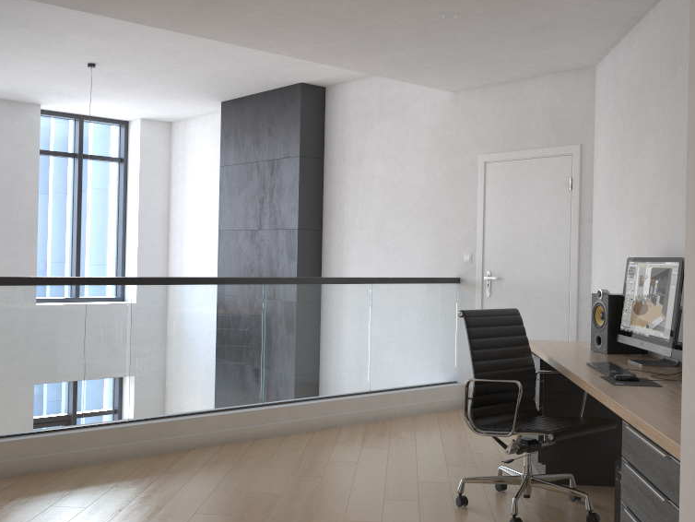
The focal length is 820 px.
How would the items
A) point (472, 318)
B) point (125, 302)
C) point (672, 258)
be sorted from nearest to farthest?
point (672, 258) → point (472, 318) → point (125, 302)

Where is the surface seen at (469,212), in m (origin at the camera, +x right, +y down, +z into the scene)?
(1.03, -0.41, 6.93)

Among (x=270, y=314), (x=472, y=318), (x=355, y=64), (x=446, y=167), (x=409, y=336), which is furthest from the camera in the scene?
(x=446, y=167)

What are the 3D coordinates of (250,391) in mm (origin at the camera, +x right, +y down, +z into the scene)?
(-671, 899, 5631)

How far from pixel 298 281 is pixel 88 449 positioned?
73.2 inches

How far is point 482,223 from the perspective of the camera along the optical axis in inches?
268

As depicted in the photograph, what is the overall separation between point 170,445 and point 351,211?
3.58 m

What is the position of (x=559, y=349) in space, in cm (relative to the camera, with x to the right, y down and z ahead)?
(121, 51, 468)

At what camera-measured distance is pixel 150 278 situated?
5.10 m

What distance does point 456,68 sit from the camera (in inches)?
244

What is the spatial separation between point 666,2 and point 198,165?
22.8 feet

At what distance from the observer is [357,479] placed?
182 inches

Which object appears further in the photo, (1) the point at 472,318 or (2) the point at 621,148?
(2) the point at 621,148

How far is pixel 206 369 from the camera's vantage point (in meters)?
5.40

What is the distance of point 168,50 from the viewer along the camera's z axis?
7.01 m

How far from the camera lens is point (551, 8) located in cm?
469

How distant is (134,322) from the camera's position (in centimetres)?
505

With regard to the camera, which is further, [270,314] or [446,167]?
[446,167]

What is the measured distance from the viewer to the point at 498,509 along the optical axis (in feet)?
13.5

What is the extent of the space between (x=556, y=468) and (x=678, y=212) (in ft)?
5.15

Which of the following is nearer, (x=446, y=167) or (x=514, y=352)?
(x=514, y=352)

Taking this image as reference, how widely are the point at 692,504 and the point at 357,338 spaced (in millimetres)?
4198

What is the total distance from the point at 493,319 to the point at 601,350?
725 mm
